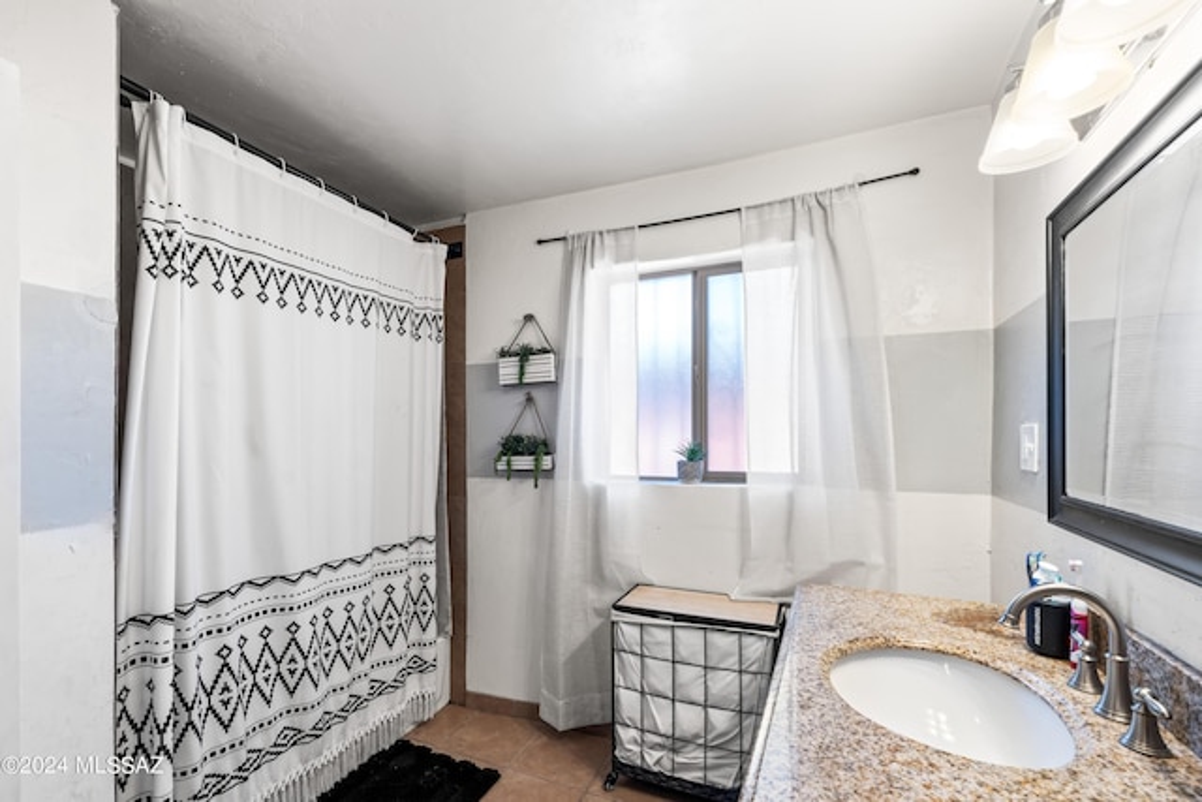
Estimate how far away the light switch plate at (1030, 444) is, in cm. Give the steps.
Opposite edges: (1029, 422), (1029, 472)
Actual span ≈ 13.3 cm
Span in pixels = 472 - 422 = 50 px
Focal length ≈ 510 px
Depth = focal length * actual span / span in pixels = 510 * 13.3 / 50 = 135.7 cm
